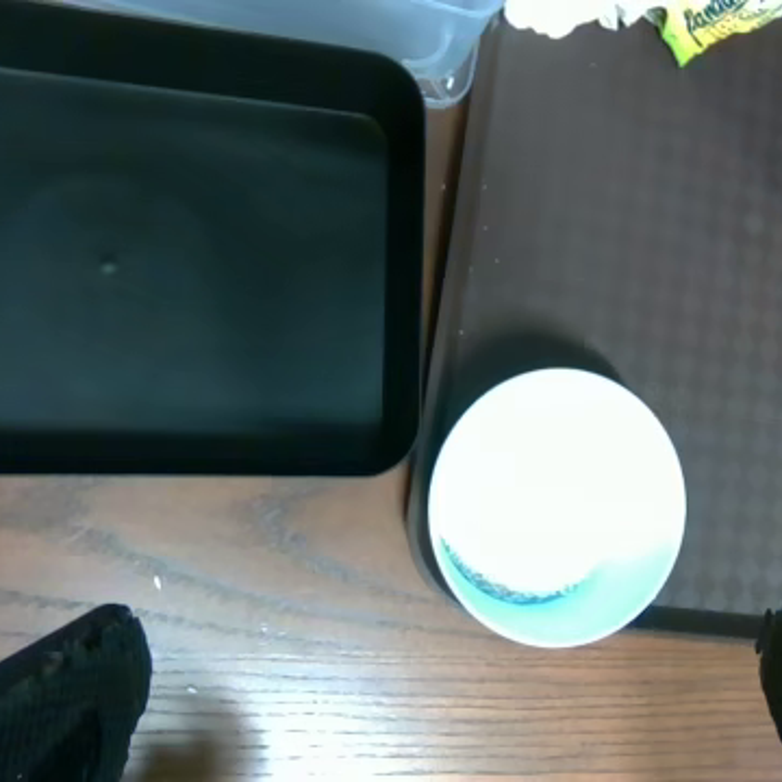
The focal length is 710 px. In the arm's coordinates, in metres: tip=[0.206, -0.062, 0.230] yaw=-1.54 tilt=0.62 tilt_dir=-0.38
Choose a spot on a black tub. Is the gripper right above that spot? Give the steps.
Black tub: at (85, 203)
Where the gripper would land: (303, 516)
Error right in the image ≈ -0.100 m
Error up in the image ≈ 0.136 m
Image right, in the arm's axes = (cos(yaw), sin(yaw)) = (cos(-1.54), sin(-1.54)) = (0.031, -1.000)
Image up, in the arm's axes = (-sin(yaw), cos(yaw)) = (1.000, 0.031)
Move = error right × image right + error up × image up = -0.100 × (0.031, -1.000) + 0.136 × (1.000, 0.031) = (0.133, 0.104) m
New position = tip + move = (0.206, -0.062) + (0.133, 0.104) = (0.339, 0.042) m
Length of the move = √(0.133² + 0.104²) = 0.169 m
Lined up (within 0.02 m)? 0.169 ≥ 0.02, so no
